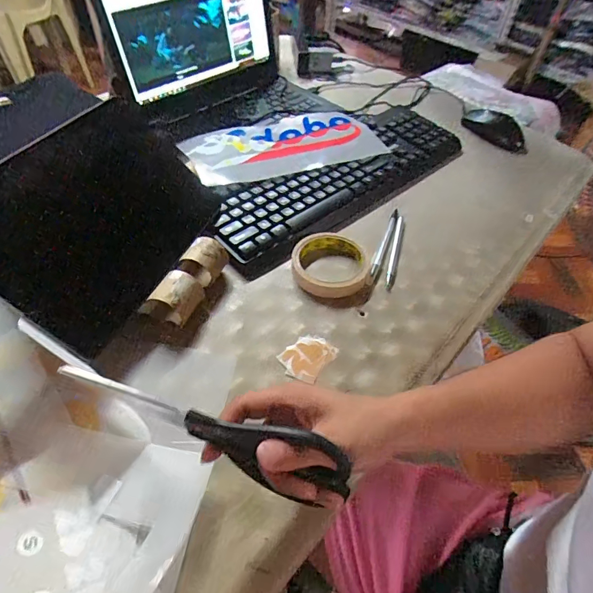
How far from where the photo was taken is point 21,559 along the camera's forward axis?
21.7cm

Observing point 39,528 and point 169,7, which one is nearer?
point 39,528

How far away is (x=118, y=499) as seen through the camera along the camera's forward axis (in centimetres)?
31.2

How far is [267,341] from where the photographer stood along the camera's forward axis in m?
0.430

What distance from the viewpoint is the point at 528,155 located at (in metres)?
0.701

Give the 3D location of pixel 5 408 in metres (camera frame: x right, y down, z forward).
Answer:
(-0.249, 0.096, 0.354)

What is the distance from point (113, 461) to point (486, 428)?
0.985ft

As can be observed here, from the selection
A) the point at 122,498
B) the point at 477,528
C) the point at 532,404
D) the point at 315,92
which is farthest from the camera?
the point at 315,92

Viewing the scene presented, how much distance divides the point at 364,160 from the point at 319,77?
1.079 feet

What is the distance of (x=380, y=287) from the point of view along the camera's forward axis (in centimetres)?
48.7

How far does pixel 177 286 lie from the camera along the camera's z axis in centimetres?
40.8

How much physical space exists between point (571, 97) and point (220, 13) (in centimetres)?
183.3

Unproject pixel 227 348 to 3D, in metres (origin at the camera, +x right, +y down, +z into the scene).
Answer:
(-0.070, 0.053, 0.420)

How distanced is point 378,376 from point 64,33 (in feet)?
7.396

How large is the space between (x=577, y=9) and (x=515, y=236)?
2375mm

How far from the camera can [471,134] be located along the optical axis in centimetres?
71.2

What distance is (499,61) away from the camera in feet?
7.848

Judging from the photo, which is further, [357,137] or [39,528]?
[357,137]

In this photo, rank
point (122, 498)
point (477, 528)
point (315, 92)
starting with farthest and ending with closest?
point (315, 92)
point (477, 528)
point (122, 498)

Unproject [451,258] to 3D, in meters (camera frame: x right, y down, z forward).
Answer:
(0.199, -0.048, 0.530)

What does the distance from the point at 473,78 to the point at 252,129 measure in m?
0.760

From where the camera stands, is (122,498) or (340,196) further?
(340,196)

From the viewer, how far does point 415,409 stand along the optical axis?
11.97 inches
